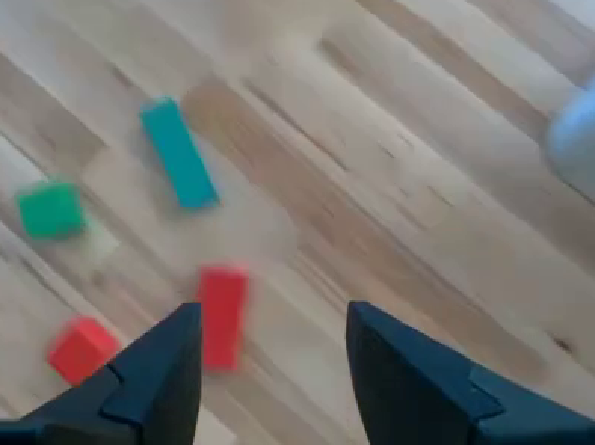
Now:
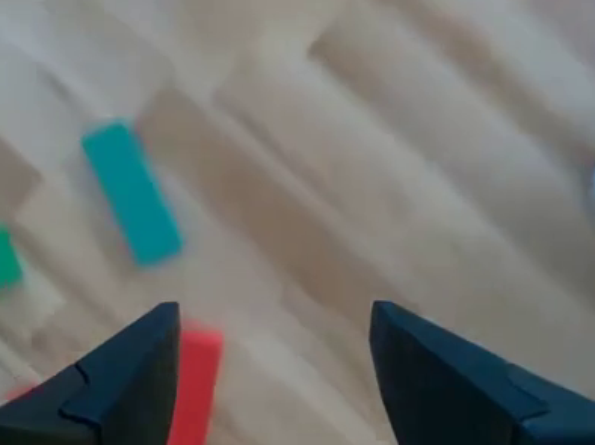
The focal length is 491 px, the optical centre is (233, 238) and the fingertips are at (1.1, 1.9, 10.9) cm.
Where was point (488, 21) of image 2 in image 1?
[455, 21]
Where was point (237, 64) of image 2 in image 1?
[261, 56]
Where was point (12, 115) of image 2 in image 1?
[84, 96]
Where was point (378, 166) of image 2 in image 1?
[375, 134]
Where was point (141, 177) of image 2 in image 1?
[186, 143]
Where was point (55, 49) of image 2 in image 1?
[119, 46]
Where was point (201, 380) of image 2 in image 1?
[228, 308]
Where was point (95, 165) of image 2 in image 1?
[149, 132]
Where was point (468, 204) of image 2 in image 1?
[450, 162]
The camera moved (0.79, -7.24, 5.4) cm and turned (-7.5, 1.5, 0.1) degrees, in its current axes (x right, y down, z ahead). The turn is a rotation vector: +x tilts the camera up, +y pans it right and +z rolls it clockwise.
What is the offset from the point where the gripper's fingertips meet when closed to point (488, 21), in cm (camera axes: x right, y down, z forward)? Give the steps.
Match in image 1: (455, 21)
Lens distortion: small
Corrected for the turn = (455, 21) rotated by (7.5, -1.5, -0.1) degrees = (454, -58)
Shift in y = -58 - 21 = -79 px
Pixels from centre = -58 - 238 = -296 px
Depth = (focal length * move down - pixels from centre * move ahead) / shift = (491 * (-7.24) - (-296) * 5.4) / (-79) = (-3554.84 - (-1598.4)) / (-79) = -1956.44 / (-79) = 24.8 cm
Right of the camera ≈ 13.1 cm
Down from the camera ≈ -11.0 cm
From the fingertips = (right, down, depth) - fingertips = (13.1, -11.0, 24.8) - (1.1, 1.9, 10.9) = (12.0, -12.9, 13.9) cm
Is that point where the fingertips would close? no
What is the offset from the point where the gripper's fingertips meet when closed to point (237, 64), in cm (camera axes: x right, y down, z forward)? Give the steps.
Match in image 1: (261, 56)
Lens distortion: small
Corrected for the turn = (261, 56) rotated by (7.5, -1.5, -0.1) degrees = (249, -21)
Shift in y = -21 - 64 = -85 px
Pixels from centre = -21 - 238 = -259 px
Depth = (focal length * move down - pixels from centre * move ahead) / shift = (491 * (-7.24) - (-259) * 5.4) / (-85) = (-3554.84 - (-1398.6)) / (-85) = -2156.24 / (-85) = 25.4 cm
Right of the camera = (x - centre x) * depth / focal length = (237 - 233) * 25.4 / 491 = 0.2 cm
Down from the camera = (y - centre y) * depth / focal length = (64 - 238) * 25.4 / 491 = -9.0 cm
From the fingertips = (right, down, depth) - fingertips = (0.2, -9.0, 25.4) - (1.1, 1.9, 10.9) = (-0.9, -10.9, 14.5) cm
Is that point where the fingertips would close? no
